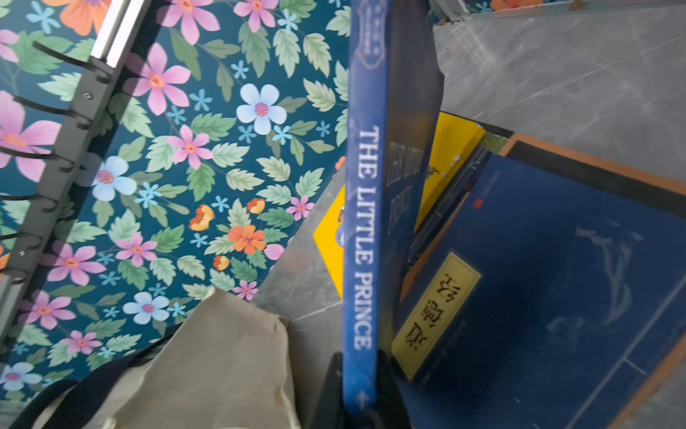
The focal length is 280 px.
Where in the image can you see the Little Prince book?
(365, 181)

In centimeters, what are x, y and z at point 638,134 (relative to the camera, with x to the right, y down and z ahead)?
(20.9, -5.3, 18.9)

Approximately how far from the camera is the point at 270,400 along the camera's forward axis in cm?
27.9

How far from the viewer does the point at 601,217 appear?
152mm

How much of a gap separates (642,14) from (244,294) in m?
0.756

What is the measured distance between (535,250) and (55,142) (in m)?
0.621

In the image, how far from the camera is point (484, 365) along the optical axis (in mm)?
172

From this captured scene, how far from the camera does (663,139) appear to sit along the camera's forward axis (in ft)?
0.582

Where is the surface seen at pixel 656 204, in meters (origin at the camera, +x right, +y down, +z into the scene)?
(0.167, -0.005, 0.142)

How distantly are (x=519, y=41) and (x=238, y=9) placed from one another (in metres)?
0.397

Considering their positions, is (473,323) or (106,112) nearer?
(473,323)

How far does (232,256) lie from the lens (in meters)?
0.633

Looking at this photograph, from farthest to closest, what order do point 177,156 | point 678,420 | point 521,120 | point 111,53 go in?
point 177,156 → point 111,53 → point 521,120 → point 678,420

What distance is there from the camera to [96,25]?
15.47 inches

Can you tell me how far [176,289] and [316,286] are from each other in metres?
0.394

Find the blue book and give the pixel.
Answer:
(365, 207)

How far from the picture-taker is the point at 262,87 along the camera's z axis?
1.589 ft

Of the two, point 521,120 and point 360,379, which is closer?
point 360,379

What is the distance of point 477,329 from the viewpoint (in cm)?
18.3
